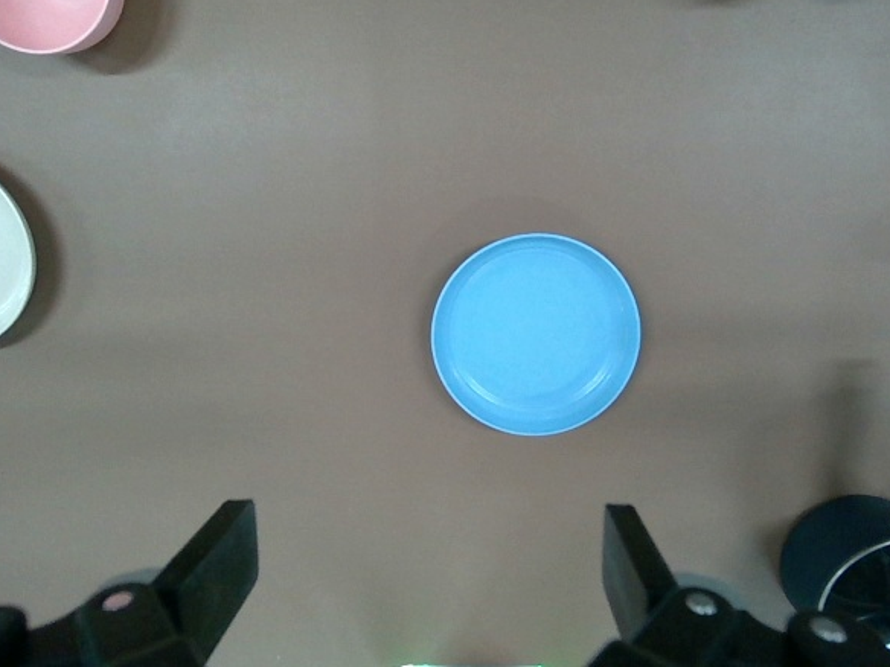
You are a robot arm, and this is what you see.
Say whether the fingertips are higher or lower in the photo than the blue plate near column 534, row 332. lower
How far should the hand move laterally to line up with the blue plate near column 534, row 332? right by 0.073 meters
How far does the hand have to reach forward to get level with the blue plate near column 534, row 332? approximately 0.417 meters
